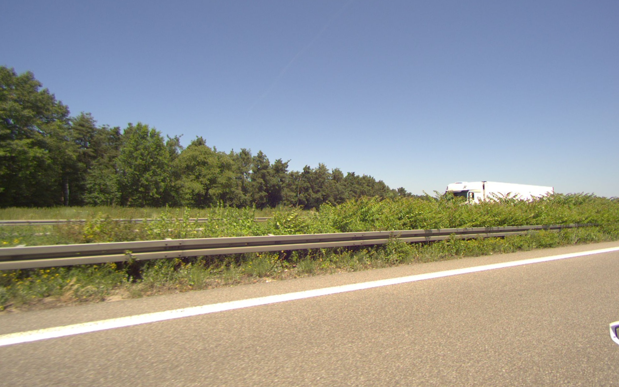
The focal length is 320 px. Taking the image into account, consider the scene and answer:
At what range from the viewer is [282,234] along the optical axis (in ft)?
21.4

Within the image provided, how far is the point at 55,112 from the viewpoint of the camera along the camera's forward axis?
152ft

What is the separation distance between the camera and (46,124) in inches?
1676

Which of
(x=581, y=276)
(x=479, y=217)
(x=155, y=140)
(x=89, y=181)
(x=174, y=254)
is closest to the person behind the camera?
(x=174, y=254)

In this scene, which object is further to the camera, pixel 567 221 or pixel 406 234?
pixel 567 221

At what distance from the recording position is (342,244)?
775 centimetres

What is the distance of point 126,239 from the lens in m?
5.18

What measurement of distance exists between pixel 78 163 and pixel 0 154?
12.8 metres

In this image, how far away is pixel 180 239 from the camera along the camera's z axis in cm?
559

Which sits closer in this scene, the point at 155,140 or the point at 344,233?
the point at 344,233

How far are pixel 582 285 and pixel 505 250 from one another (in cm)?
381

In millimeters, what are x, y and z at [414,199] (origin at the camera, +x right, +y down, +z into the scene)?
(2906, 159, 8942)

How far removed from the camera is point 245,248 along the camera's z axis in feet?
20.3

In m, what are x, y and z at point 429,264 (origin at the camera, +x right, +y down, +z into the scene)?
(2.69, 1.54, 7.23)

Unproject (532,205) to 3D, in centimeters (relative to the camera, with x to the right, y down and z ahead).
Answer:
(857, 45, 1243)

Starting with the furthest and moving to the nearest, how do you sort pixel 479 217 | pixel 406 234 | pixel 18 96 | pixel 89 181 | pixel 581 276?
pixel 89 181 → pixel 18 96 → pixel 479 217 → pixel 406 234 → pixel 581 276

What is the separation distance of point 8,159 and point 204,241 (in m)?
52.6

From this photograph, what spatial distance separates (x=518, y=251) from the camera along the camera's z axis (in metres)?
9.34

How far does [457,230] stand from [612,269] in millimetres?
3420

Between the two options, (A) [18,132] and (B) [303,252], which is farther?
(A) [18,132]

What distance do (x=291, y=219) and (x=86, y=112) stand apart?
66.1 m

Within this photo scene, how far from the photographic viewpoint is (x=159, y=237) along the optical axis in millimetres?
6150

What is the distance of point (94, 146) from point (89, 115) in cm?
541
